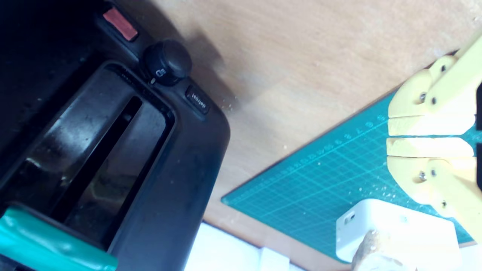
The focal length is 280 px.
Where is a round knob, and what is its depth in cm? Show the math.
Location: (167, 61)
Opposite edges: (146, 74), (186, 51)
Size in the image = sqrt((186 - 146)^2 + (74 - 51)^2) = 46 px
Real size: about 4.1 cm
Depth = focal length * real size / size in the image = 280 * 4.1 / 46 = 25.0 cm
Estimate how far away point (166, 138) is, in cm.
23.6
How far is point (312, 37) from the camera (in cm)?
26.1
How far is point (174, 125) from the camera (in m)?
0.243
